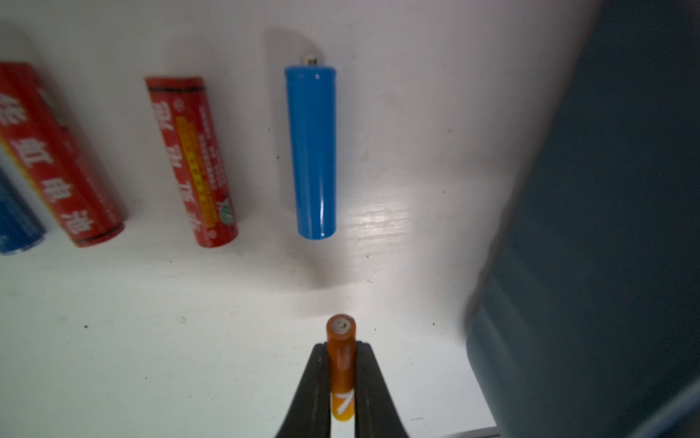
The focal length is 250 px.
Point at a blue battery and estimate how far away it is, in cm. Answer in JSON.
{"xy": [310, 79], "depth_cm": 6.1}
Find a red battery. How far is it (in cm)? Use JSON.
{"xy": [178, 95], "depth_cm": 6.0}
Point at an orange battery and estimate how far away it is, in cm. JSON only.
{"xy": [341, 323], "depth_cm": 8.5}
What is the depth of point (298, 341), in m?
0.125
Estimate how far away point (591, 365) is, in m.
0.063
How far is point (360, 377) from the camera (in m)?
0.075
